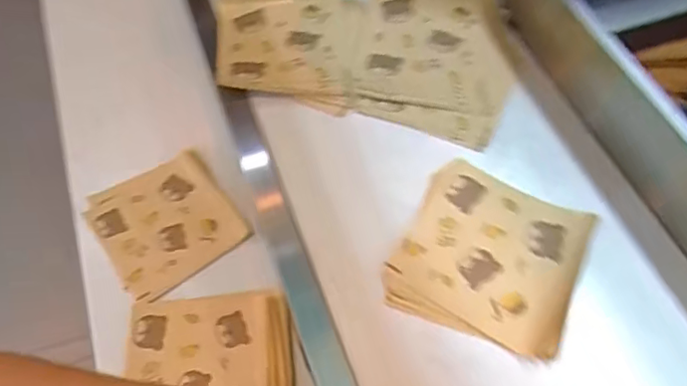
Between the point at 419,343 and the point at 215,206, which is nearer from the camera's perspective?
the point at 419,343

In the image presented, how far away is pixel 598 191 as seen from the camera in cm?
63.1

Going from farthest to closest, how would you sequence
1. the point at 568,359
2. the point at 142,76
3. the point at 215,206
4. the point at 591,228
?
the point at 142,76
the point at 215,206
the point at 591,228
the point at 568,359

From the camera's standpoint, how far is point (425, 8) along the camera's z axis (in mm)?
692

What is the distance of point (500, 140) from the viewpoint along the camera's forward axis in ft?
1.99

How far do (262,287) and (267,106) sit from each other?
0.19m

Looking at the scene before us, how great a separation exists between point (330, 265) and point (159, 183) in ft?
0.92

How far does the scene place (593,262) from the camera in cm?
49.7

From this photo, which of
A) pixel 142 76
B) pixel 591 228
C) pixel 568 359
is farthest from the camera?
pixel 142 76

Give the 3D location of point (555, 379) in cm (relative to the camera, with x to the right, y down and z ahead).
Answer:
(16.3, 14.4, 46.5)

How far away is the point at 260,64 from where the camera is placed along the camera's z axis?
2.089 feet

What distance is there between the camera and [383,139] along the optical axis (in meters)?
0.60

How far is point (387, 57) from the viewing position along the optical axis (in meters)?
0.66

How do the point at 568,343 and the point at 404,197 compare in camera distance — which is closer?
the point at 568,343

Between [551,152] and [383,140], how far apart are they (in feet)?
0.59

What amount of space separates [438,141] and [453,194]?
6.1 cm

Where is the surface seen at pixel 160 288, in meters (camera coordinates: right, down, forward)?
(-0.195, 0.102, 0.644)

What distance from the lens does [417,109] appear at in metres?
0.61

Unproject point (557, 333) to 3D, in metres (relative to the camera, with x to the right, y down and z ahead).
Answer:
(0.169, 0.112, 0.478)

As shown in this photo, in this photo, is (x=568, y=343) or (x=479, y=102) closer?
(x=568, y=343)

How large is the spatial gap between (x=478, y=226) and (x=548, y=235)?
0.06m

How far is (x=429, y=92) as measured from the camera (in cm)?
62.1

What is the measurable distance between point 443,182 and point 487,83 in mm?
150
